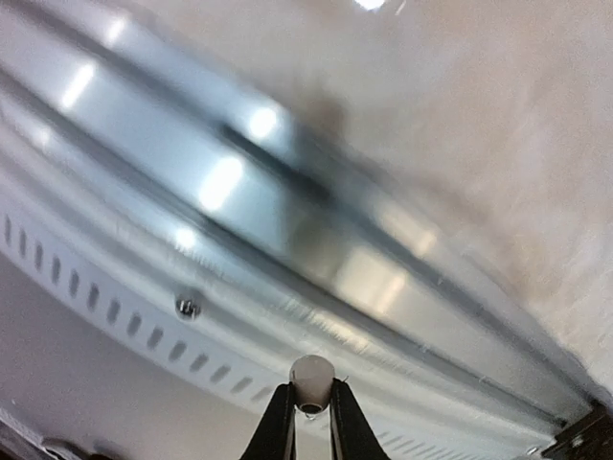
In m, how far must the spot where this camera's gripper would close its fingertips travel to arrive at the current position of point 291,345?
0.033

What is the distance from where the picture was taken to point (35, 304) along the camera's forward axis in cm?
12.8

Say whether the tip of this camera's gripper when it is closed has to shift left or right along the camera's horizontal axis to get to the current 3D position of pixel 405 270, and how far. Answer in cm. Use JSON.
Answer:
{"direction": "right", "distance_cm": 3.2}

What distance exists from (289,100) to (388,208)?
43mm

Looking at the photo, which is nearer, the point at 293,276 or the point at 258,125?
the point at 258,125

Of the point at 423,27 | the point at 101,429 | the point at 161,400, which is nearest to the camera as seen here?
the point at 423,27

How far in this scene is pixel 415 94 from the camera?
0.266 feet

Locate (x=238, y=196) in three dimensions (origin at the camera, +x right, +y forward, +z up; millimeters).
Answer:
(-21, 97, 10)

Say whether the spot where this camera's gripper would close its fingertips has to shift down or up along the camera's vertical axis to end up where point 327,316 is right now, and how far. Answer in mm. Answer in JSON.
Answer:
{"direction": "up", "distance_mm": 20}

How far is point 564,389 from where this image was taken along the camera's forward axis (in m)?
0.145

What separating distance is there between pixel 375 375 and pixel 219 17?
5.69 inches

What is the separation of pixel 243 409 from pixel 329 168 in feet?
0.433

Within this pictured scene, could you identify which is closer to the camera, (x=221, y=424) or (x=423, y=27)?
(x=423, y=27)

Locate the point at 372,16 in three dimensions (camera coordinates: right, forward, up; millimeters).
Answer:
(17, 72, 55)

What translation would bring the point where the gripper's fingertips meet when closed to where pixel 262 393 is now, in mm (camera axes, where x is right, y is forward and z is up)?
(-23, 48, -26)

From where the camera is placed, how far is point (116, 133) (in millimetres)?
89

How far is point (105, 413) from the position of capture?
0.174 m

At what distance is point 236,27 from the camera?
0.246 ft

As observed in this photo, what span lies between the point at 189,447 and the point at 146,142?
20.4 centimetres

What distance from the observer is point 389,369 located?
0.425 feet

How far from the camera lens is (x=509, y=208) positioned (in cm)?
9.5

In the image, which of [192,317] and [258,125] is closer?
[258,125]

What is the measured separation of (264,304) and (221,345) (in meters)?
0.031

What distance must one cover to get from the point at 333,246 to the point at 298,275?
16mm

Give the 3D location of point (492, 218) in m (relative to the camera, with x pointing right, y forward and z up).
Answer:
(0.061, 0.097, 0.003)

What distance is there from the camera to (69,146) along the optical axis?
0.090m

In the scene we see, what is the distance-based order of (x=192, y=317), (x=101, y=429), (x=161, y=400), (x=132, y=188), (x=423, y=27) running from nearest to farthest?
(x=423, y=27), (x=132, y=188), (x=192, y=317), (x=161, y=400), (x=101, y=429)
